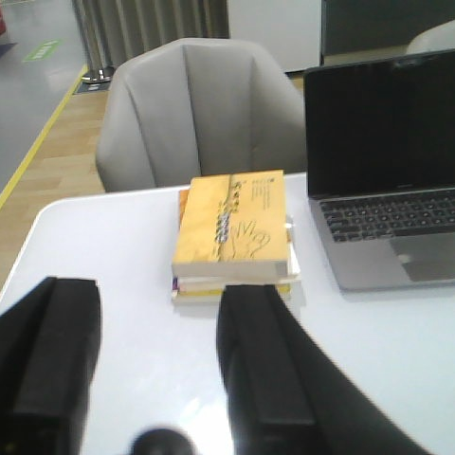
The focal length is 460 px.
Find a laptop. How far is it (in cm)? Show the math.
Pixel: (387, 120)
Edge pixels: (385, 60), (392, 287)
Size in pixels = √((392 − 385)² + (287 − 60)²) = 227 px
True size ≈ 31.5 cm
Depth = focal length × true size ÷ size in pixels = 460 × 31.5 ÷ 227 = 63.8 cm
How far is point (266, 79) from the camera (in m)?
1.019
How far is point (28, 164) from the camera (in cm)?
282.1
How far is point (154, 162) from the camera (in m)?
1.099
